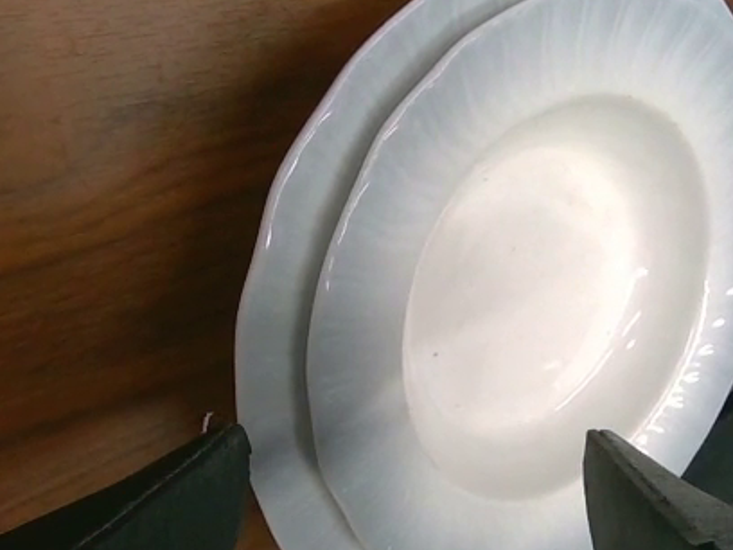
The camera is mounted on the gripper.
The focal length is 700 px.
Compare the depth of the spot at pixel (164,547) and the spot at pixel (4,230). Which is farther?
Comparing how far the spot at pixel (164,547) and the spot at pixel (4,230) are from the camera, the farther is the spot at pixel (4,230).
Find the distance between the spot at pixel (394,252) and the camera. Measure in centimetres.
Measured from the camera, the spot at pixel (394,252) is 16.0 cm away.
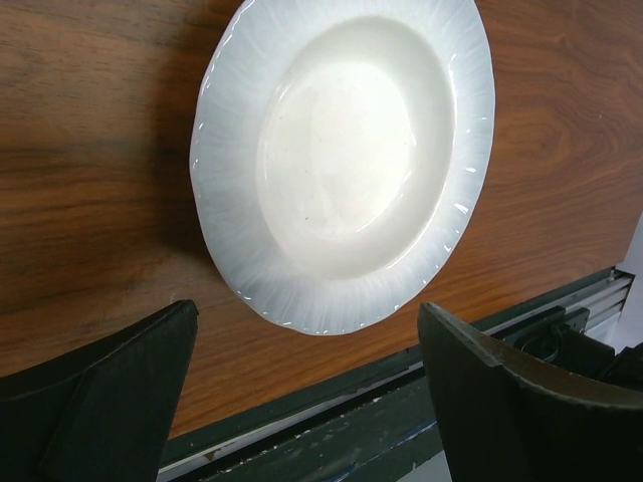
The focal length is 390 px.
Compare the depth of the spot at pixel (347,347) and the spot at pixel (592,255). Which is farther?
Comparing how far the spot at pixel (347,347) and the spot at pixel (592,255) are from the camera, the farther is the spot at pixel (592,255).
Find the distance between the spot at pixel (460,218) and the camera. Measure in centimetres.
Measured from the camera, the spot at pixel (460,218) is 24.4 cm away.
